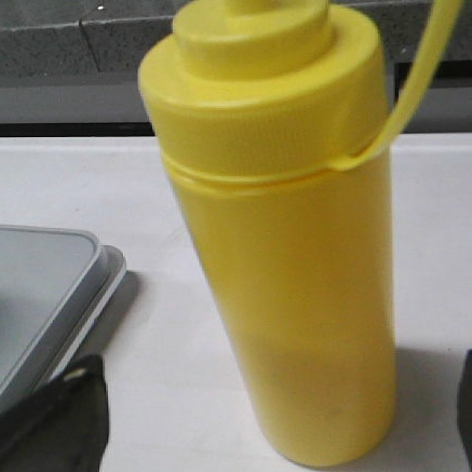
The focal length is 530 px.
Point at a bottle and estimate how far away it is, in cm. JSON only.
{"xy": [264, 91], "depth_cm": 11.4}
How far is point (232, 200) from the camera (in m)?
0.128
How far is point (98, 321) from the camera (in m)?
0.298
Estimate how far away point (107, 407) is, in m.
0.112
